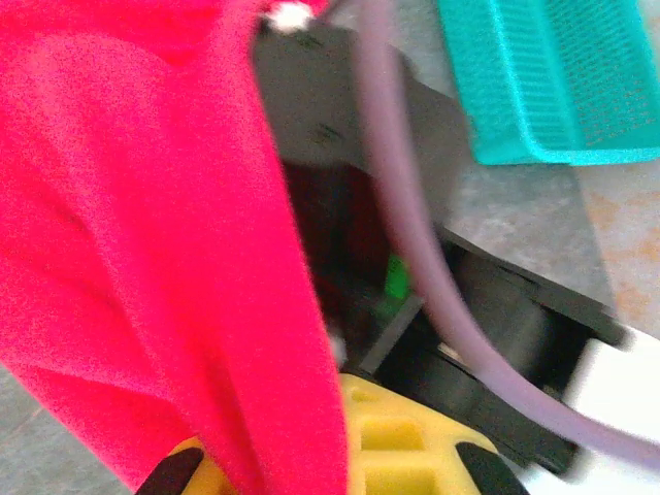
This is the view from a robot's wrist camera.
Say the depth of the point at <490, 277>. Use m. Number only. 0.157
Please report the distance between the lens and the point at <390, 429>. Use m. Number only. 0.071
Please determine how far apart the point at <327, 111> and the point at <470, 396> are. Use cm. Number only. 10.0
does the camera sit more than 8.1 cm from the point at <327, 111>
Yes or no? yes
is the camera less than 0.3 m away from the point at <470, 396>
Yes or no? yes
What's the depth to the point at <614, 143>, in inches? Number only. 21.0
